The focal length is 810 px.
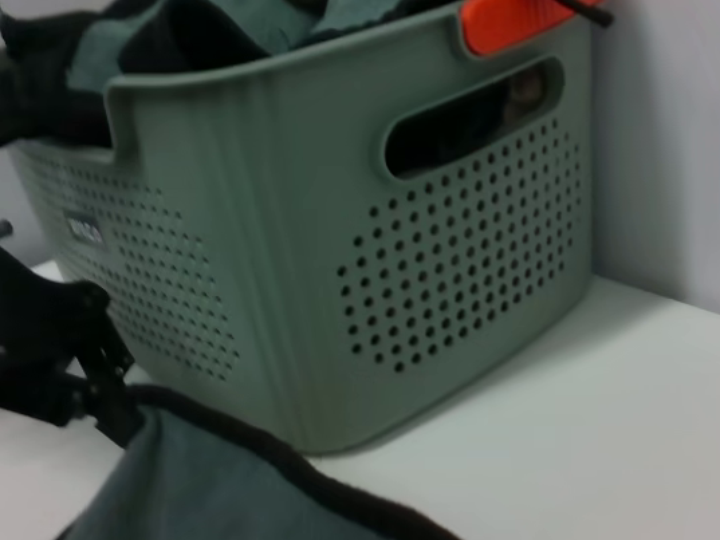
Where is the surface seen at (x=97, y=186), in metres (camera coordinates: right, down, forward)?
(-0.132, -0.042, 0.410)

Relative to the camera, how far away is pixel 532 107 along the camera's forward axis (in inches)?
16.79

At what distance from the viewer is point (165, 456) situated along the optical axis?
388 millimetres

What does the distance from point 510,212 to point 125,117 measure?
0.197m

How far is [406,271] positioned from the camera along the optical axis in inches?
15.07

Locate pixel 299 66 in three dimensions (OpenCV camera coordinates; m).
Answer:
(-0.023, -0.077, 0.310)

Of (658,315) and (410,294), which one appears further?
(658,315)

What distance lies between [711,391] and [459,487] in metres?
0.137

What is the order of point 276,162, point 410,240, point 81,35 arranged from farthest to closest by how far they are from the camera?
point 81,35
point 410,240
point 276,162

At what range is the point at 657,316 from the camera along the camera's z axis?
0.472 meters

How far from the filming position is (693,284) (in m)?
0.473

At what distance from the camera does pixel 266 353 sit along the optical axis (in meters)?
0.370

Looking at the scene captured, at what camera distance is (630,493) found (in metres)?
0.345

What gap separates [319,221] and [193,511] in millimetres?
139

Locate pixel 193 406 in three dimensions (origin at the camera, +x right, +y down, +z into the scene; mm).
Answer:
(-86, 71, 420)

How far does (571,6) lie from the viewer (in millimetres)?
383

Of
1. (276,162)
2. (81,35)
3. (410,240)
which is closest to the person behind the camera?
(276,162)

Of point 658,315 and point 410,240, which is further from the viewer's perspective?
point 658,315

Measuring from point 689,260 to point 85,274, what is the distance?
0.361 meters

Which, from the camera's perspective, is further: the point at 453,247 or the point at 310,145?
the point at 453,247

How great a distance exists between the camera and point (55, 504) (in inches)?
15.86

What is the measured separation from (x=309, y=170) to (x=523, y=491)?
6.58 inches

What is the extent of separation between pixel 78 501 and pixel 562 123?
315 mm
